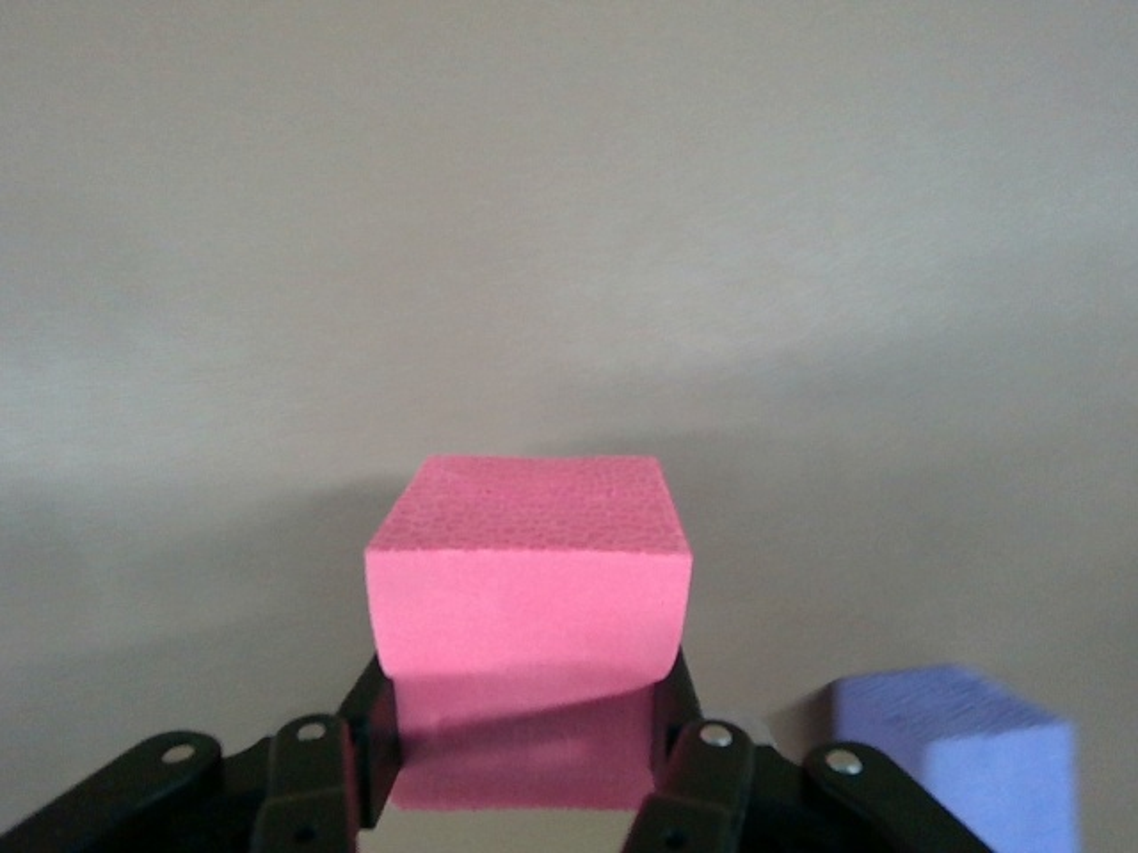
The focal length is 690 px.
How far does the camera sit from the pink block at (527, 578)?
=> 5 inches
Before I do anything, I need to know how wide the pink block at (527, 578) is.
=> 2 inches
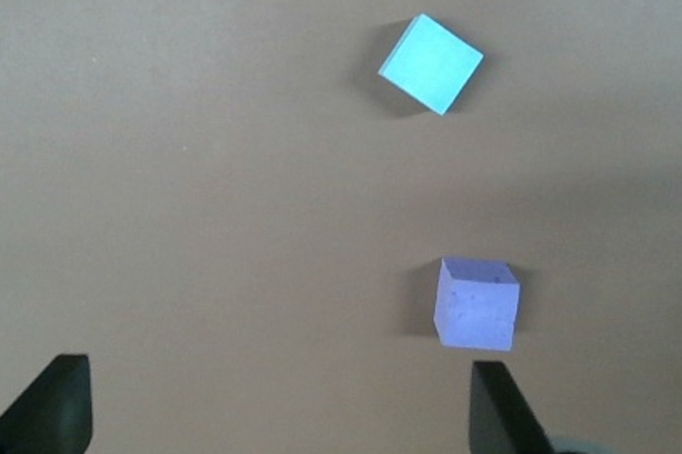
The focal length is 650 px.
How far does the camera sit from the lavender cube at (477, 297)?
=> 22 inches
Before I do anything, I need to know how wide the lavender cube at (477, 297) is.
=> 3 inches
